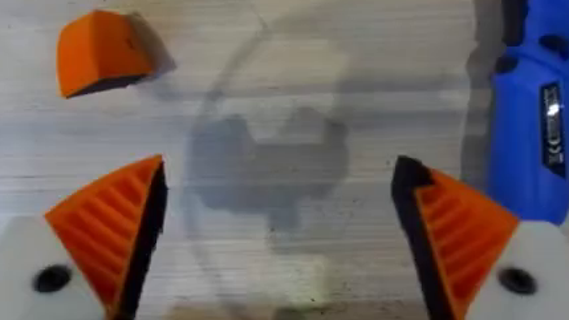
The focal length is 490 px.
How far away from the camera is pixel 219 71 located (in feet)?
0.969

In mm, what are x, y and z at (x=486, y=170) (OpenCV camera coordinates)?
(125, 7, 305)

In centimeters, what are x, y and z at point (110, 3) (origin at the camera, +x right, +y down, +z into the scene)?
(-10.5, -9.4, 28.8)

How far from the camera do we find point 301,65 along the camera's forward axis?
29.4cm

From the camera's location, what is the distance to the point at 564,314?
0.110 m

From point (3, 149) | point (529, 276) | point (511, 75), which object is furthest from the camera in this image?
point (3, 149)

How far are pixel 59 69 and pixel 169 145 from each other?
0.098m

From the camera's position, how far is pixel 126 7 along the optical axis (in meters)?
0.288

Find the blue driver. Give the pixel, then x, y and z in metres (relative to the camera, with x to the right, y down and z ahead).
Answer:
[547,79], at (0.136, -0.042, 0.253)

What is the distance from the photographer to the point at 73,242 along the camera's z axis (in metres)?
0.129

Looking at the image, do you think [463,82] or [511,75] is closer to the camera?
[511,75]

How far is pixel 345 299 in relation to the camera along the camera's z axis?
12.83 inches

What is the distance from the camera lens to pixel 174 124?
0.303 meters

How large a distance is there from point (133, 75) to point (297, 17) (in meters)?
0.102

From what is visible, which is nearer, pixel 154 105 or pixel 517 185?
pixel 517 185

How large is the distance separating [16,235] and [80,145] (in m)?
0.192

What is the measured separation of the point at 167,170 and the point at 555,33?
23.3cm

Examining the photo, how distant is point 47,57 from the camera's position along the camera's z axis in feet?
0.969
